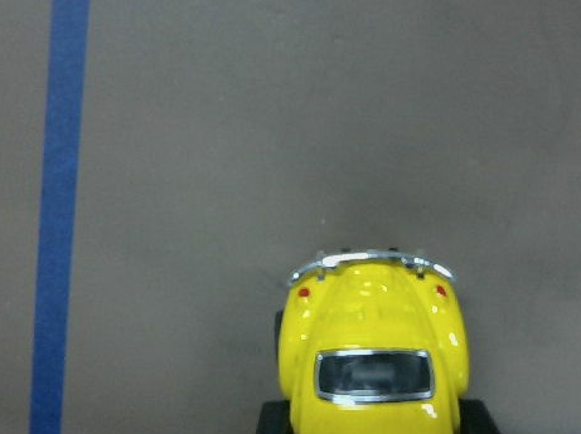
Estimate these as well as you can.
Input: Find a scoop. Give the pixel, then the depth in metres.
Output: no scoop in this image
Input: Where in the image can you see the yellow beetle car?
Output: [371, 399]
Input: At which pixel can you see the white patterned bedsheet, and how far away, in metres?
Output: can't see any white patterned bedsheet
